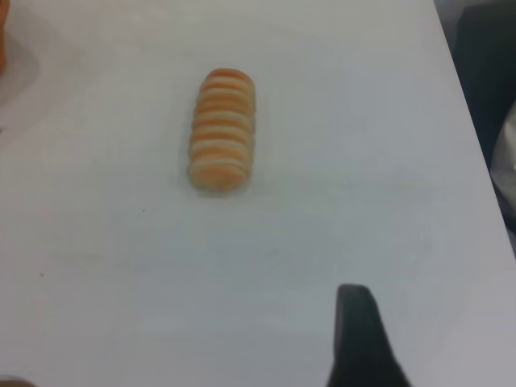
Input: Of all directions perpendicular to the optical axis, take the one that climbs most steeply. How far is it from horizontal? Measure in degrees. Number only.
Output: 32
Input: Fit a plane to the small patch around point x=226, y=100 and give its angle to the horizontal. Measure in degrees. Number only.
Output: 2
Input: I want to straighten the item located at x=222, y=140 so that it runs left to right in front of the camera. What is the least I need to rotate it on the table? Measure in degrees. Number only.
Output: 86
